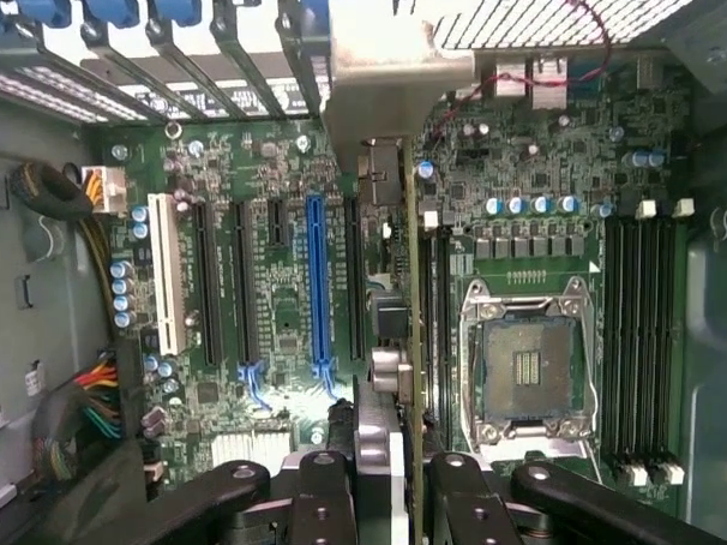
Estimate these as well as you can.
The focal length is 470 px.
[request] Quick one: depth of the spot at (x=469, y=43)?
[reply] approx. 21cm
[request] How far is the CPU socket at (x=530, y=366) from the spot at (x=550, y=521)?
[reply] approx. 18cm
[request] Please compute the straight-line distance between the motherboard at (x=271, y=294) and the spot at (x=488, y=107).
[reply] approx. 15cm
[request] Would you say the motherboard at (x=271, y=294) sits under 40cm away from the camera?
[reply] yep
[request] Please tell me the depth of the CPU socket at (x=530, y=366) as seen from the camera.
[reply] approx. 27cm
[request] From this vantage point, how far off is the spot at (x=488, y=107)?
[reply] approx. 25cm
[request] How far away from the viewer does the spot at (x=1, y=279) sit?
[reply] approx. 19cm
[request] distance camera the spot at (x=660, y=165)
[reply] approx. 26cm
